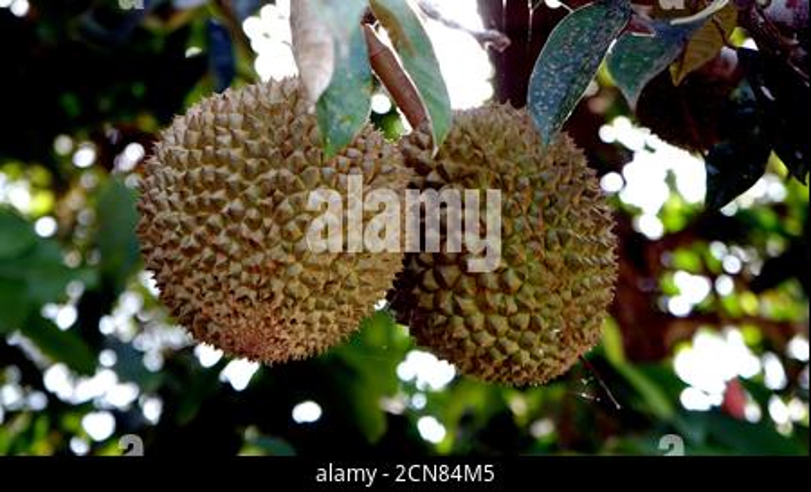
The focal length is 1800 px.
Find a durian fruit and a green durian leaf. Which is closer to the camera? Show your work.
Durian fruit: pixel (258, 224), depth ≈ 131.5 cm
Green durian leaf: pixel (346, 96), depth ≈ 116.0 cm
Depths: 116.0 < 131.5
Closer to the camera: green durian leaf
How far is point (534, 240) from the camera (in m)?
1.414
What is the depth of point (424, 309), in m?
1.420
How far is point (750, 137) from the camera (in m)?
1.566
